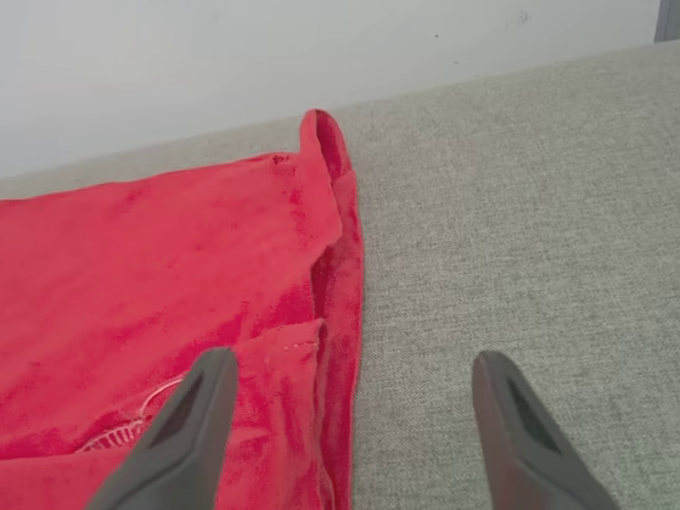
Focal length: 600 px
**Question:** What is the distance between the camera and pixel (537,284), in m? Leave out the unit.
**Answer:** 0.201

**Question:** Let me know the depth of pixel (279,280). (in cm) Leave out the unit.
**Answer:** 21.2

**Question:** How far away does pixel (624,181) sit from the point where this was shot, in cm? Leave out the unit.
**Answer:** 23.0

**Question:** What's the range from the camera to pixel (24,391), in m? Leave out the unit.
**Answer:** 0.203

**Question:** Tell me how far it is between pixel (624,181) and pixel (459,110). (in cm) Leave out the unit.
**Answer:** 9.4

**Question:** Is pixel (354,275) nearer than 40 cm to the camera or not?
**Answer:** Yes

